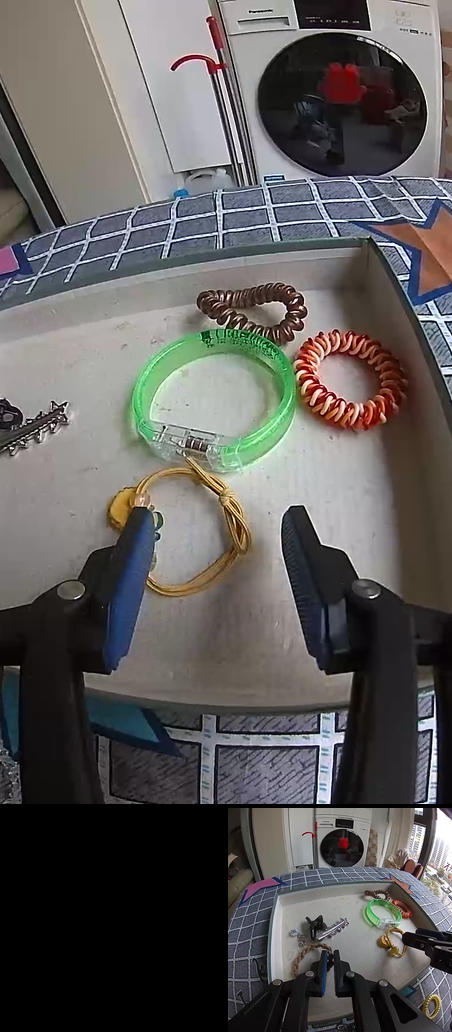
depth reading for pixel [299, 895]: 20.1 cm.
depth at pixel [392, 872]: 40.6 cm.
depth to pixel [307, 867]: 112.6 cm.
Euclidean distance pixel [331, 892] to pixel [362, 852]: 119.1 cm.
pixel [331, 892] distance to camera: 22.2 cm.
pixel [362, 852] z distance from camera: 108.5 cm.
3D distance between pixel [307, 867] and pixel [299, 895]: 113.1 cm.
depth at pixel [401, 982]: 12.1 cm.
